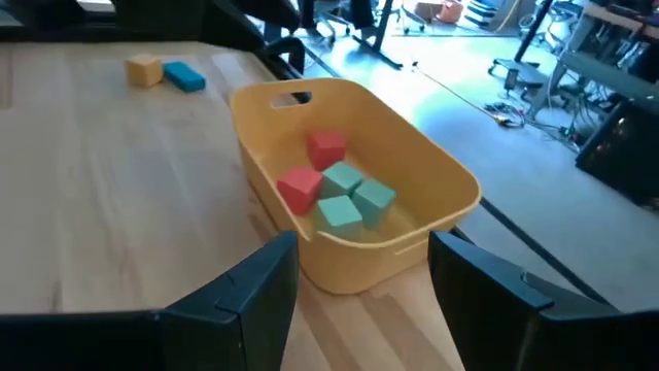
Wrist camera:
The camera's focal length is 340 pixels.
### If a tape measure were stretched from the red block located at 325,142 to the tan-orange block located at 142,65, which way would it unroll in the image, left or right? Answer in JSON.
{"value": "left"}

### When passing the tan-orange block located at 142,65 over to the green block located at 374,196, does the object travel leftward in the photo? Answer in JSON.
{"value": "no"}

